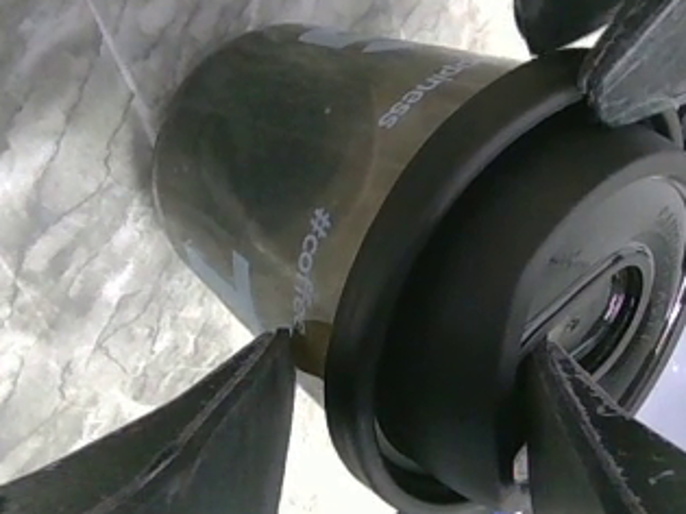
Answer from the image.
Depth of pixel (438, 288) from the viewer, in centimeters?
~12.5 centimeters
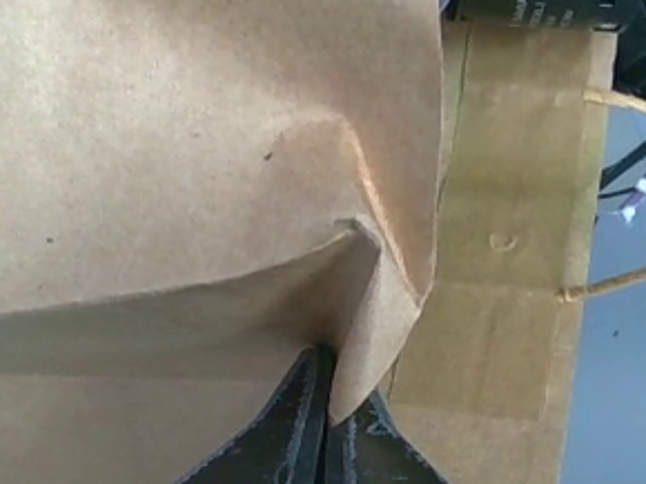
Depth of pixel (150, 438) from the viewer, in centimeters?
~14.6 centimeters
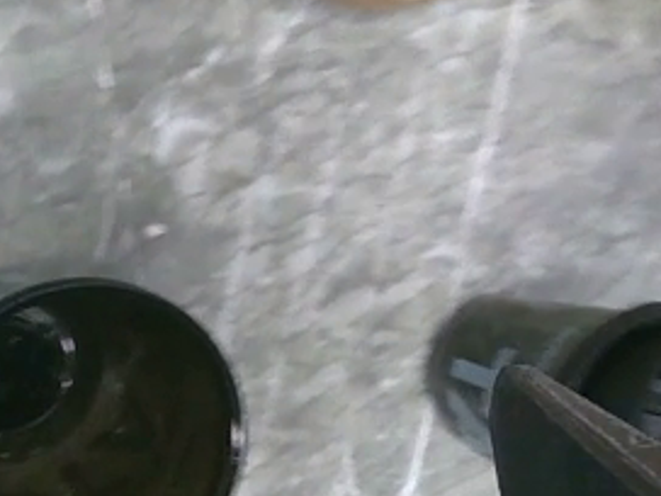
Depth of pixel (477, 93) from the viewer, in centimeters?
~40.7 centimeters
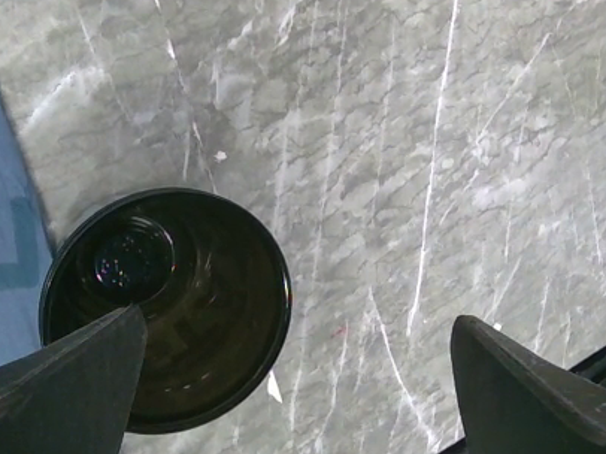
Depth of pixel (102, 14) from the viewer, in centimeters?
~27.2 centimeters
